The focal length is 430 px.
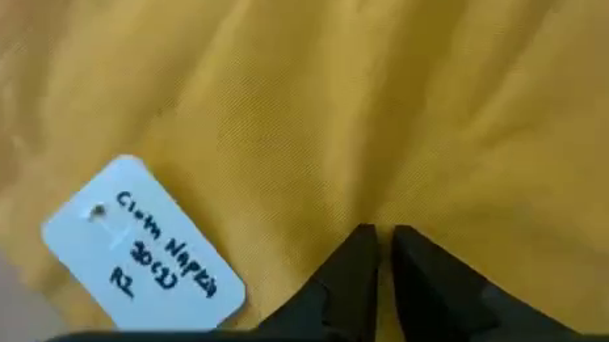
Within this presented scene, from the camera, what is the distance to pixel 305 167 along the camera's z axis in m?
0.11

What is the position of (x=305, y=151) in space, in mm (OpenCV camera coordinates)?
(0, -5, 112)

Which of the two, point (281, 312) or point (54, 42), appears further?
point (54, 42)

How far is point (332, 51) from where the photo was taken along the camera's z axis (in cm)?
11.1

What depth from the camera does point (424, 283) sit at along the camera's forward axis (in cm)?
7.4

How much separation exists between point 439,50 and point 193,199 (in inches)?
2.97

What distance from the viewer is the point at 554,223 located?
9.9 cm

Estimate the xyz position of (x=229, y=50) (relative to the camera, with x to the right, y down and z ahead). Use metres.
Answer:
(-0.019, -0.032, 0.114)

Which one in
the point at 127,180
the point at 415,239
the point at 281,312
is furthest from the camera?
the point at 127,180

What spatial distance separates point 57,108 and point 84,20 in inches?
1.02

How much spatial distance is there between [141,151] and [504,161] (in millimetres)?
97

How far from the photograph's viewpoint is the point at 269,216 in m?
0.11

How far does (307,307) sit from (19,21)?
11.9 centimetres

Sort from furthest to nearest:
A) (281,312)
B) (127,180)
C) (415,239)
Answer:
(127,180)
(415,239)
(281,312)

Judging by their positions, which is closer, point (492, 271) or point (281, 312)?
point (281, 312)

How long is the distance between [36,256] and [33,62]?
0.06m

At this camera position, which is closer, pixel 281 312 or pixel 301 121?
pixel 281 312

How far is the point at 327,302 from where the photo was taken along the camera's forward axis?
6.6 centimetres

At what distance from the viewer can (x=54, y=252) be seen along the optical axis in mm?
123

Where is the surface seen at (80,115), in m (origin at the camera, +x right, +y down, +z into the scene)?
(-0.062, -0.015, 0.125)

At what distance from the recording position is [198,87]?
117 mm

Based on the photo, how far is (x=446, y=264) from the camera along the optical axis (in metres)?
0.08
